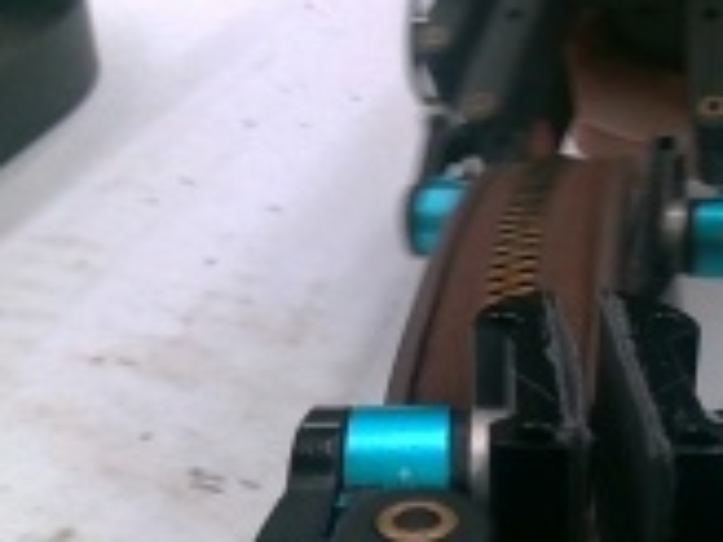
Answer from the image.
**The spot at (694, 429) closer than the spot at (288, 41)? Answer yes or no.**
Yes.

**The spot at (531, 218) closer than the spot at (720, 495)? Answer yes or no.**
No.

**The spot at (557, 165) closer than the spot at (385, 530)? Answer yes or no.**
No.

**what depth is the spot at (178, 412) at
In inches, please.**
9.3 in.

